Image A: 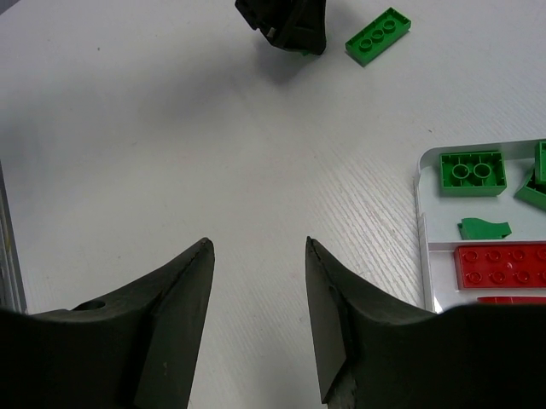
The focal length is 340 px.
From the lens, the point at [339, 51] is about 0.378 metres away.
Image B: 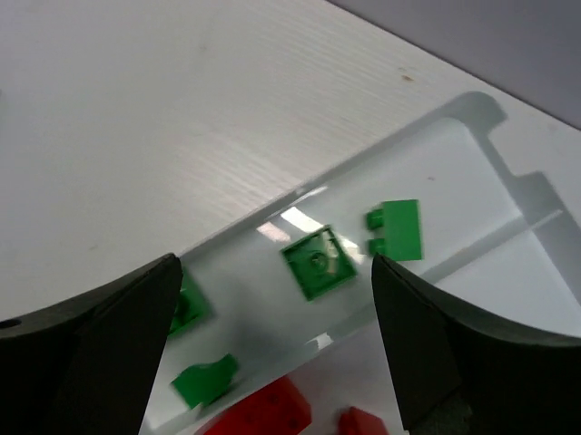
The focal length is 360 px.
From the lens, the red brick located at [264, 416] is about 0.191 metres away.
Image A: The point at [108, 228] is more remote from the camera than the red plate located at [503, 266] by 0.144 metres.
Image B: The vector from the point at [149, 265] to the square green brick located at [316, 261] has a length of 0.094 metres.
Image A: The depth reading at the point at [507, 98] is 0.310 metres.
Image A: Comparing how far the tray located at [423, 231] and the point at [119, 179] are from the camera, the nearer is the tray located at [423, 231].
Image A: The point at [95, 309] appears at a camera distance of 0.071 metres.
